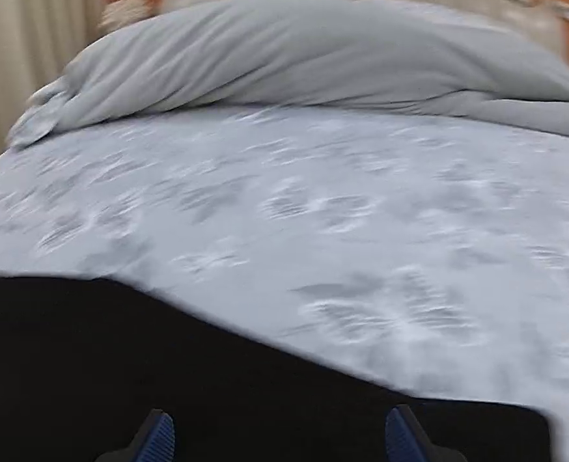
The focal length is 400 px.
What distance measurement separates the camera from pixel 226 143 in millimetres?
682

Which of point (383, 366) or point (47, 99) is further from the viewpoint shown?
point (47, 99)

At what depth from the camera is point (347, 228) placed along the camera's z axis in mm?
422

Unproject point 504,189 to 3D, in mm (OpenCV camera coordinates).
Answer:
(317, -74, 521)

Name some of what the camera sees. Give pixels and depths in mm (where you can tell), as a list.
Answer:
- rumpled grey duvet [312,61]: 798 mm
- pants [162,405]

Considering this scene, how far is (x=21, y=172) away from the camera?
2.274 ft

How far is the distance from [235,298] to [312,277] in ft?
0.228

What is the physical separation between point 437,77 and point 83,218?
751mm

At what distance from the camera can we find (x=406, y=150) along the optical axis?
0.636m

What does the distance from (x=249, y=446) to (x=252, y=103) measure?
82.1cm

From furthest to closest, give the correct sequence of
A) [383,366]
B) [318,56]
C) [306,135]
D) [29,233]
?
[318,56], [306,135], [29,233], [383,366]

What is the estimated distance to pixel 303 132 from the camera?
0.720 m

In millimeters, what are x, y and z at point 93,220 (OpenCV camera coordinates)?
(-243, -22, 475)

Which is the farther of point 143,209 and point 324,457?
point 143,209

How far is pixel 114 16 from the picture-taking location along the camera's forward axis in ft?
5.871

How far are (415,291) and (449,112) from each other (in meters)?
0.657

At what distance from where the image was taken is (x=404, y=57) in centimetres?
78.2

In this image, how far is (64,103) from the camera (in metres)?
0.879
